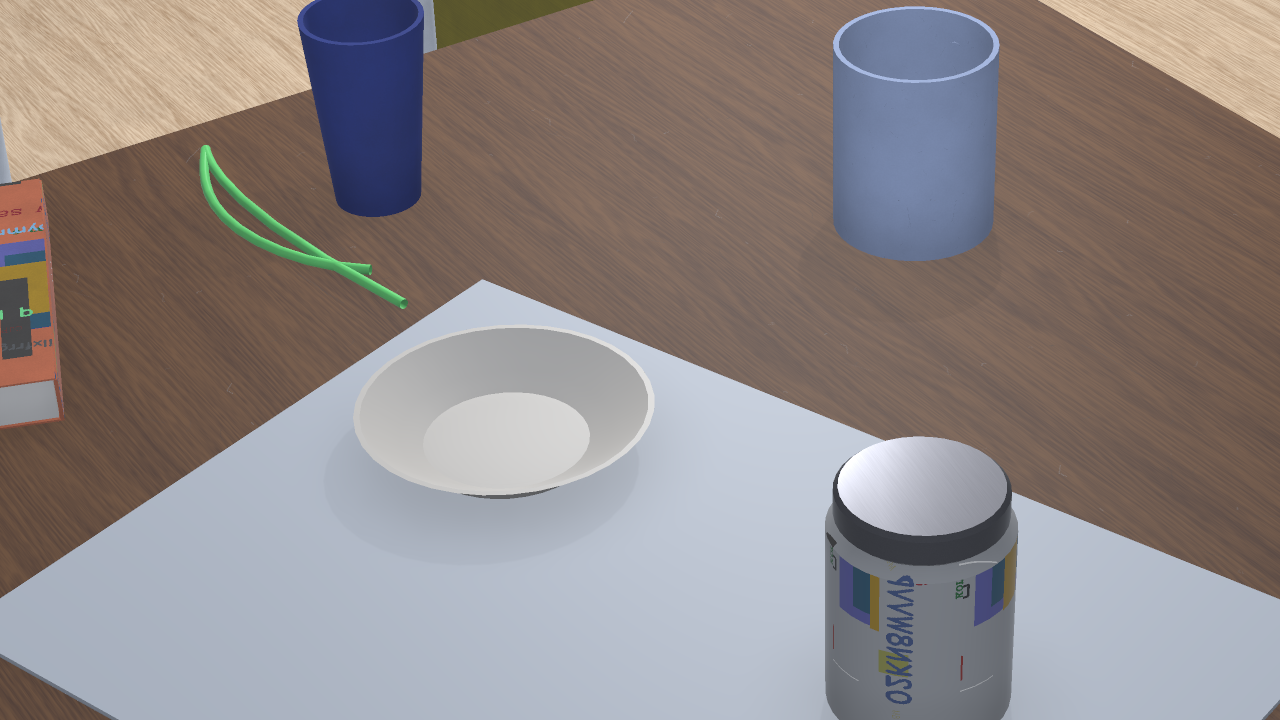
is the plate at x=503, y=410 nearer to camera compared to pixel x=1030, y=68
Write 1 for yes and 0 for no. 1
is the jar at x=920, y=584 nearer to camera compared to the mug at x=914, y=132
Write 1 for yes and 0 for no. 1
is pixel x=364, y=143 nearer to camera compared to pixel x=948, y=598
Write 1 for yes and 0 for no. 0
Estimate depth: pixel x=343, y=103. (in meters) 1.54 meters
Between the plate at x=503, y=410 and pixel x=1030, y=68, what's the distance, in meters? 0.46 meters
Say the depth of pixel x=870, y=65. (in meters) 1.55 meters
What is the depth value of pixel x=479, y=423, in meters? 1.41 meters
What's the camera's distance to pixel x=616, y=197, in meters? 1.60 meters
